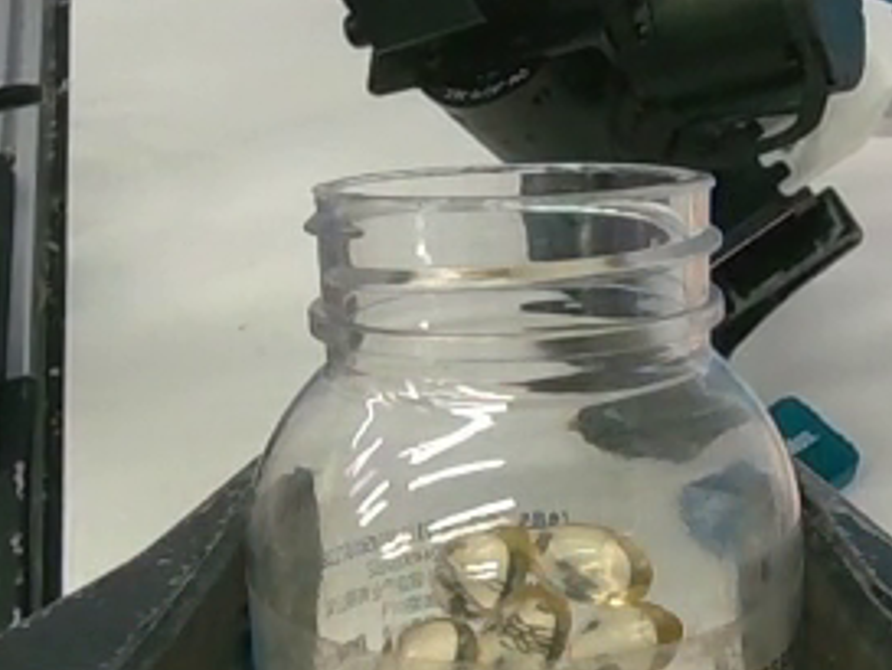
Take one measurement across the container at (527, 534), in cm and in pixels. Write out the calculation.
True size ≈ 4.5 cm
Edges: (256, 640), (789, 640)
Size in the image = 789 - 256 = 533 px
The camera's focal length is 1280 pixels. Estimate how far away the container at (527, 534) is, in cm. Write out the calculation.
Depth = focal length * true size / size in the image = 1280 * 4.5 / 533 = 10.8 cm
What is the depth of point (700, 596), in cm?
10.2
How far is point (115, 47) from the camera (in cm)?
70.3
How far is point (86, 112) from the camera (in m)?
0.665
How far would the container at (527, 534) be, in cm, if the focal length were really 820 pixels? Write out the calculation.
Depth = focal length * true size / size in the image = 820 * 4.5 / 533 = 6.9 cm
